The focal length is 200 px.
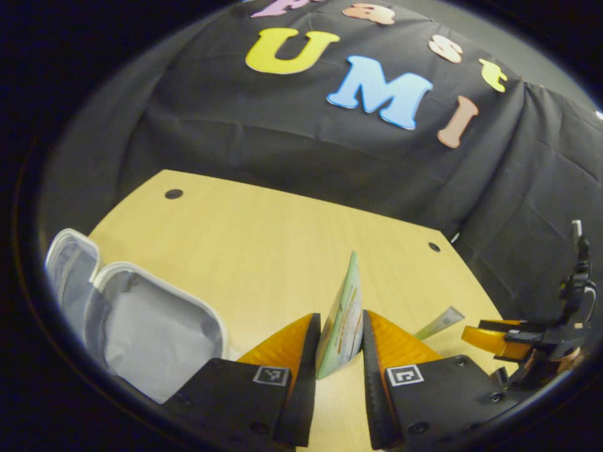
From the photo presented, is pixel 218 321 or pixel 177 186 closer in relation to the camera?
pixel 218 321

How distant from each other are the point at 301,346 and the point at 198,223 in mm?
472

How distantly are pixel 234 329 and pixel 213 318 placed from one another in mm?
87

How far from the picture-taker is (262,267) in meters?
0.412

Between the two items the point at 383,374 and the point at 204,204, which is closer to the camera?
the point at 383,374

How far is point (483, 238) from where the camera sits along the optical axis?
26.00 inches

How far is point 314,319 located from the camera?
0.416ft

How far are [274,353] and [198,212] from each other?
0.521m

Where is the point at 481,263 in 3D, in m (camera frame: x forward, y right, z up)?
(0.630, 0.812, -0.200)

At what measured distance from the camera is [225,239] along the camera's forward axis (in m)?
0.454

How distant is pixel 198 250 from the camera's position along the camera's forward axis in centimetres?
40.7

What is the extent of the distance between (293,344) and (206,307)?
178 millimetres

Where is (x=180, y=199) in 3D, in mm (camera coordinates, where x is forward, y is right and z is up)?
(537, -379, 91)

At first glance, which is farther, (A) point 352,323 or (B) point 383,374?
(A) point 352,323

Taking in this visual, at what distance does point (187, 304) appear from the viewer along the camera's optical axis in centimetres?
23.1

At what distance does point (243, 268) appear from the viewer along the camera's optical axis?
398 millimetres

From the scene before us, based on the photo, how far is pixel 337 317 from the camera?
0.091 metres

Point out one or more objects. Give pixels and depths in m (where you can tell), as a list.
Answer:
- small pale tube (441, 323)
- flat green packet (343, 314): 0.092 m
- pale wooden table (265, 251): 0.453 m
- suitcase (146, 326)
